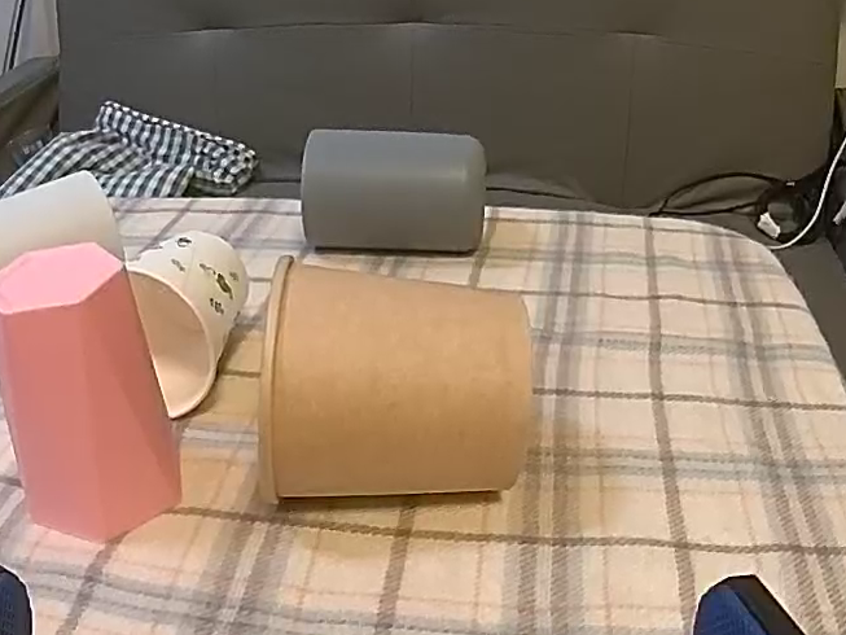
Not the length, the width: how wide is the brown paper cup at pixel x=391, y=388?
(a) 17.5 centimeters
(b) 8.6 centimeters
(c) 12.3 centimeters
(b) 8.6 centimeters
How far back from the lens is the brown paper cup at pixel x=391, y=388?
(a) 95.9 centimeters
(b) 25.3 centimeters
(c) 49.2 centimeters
(b) 25.3 centimeters
